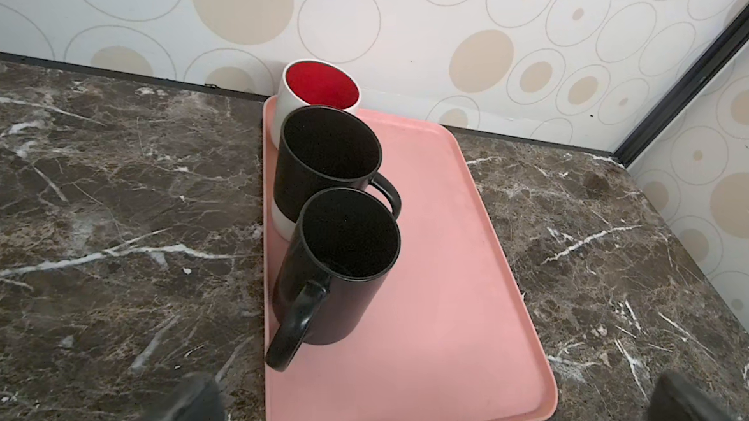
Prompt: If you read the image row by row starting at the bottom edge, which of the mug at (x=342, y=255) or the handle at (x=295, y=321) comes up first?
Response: The handle.

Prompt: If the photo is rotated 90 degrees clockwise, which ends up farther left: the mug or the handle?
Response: The handle.

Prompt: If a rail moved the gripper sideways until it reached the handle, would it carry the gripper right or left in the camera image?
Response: Left.

